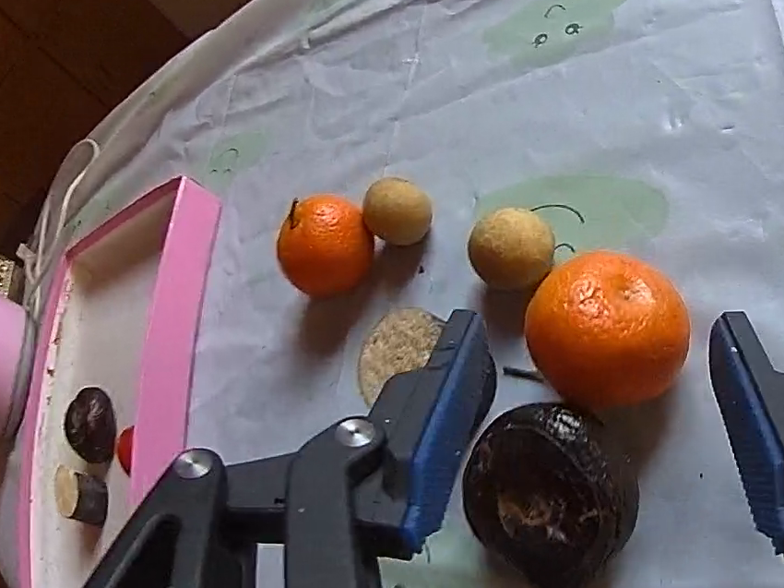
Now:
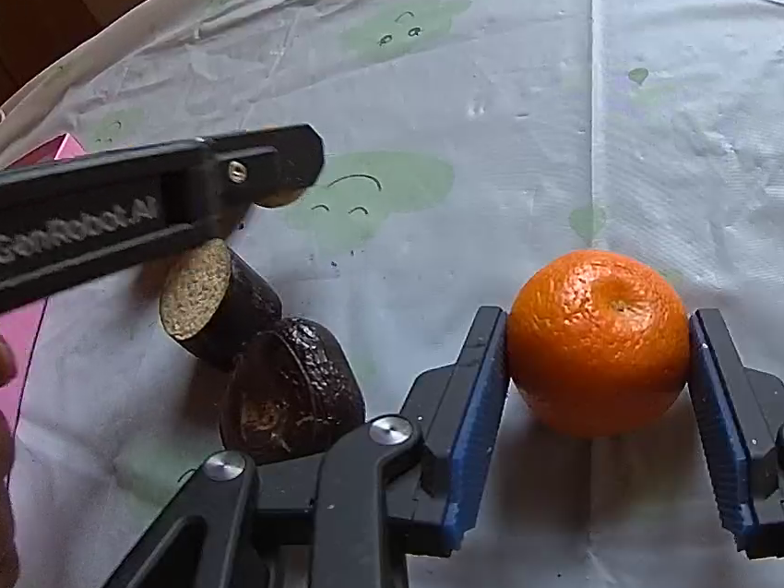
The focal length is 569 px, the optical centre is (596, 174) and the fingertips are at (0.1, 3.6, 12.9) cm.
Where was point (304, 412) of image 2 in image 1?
[587, 508]
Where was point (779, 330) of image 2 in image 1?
out of view
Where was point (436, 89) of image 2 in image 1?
[617, 98]
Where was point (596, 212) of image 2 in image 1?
out of view
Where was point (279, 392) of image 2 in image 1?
[550, 489]
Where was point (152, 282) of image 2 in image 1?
[326, 335]
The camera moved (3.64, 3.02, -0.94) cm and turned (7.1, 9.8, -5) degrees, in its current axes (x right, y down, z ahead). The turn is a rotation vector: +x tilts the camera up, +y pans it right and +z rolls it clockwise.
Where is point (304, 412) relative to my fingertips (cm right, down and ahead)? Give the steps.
Same point in image 1: (587, 508)
Lens distortion: large, but it has little effect on this depth
Corrected for the turn = (587, 508) rotated by (-7.1, -9.8, 5) degrees = (447, 613)
Disparity in y = 613 - 412 = 201 px
Pixels from centre = 613 - 174 = 439 px
Depth = (focal length × move down - pixels from centre × move ahead) / disparity = (569 × 3.02 - 439 × (-0.94)) / 201 = (1718.38 - (-412.66)) / 201 = 2131.04 / 201 = 10.6 cm
Right of the camera ≈ -6.5 cm
Down from the camera ≈ 5.3 cm
Offset = (right, down, depth) - fingertips = (-6.5, 5.3, 10.6) - (0.1, 3.6, 12.9) = (-6.6, 1.7, -2.3) cm
Is that point where the fingertips would close? no
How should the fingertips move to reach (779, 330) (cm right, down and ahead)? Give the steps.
Same point in image 1: out of view, so can't triangulate
Depth ≈ 12.8 cm
Right of the camera ≈ 4.4 cm
Down from the camera ≈ 3.7 cm
Offset = (right, down, depth) - fingertips = (4.4, 3.7, 12.8) - (0.1, 3.6, 12.9) = (4.3, 0.1, -0.1) cm
Is that point where the fingertips would close? maybe
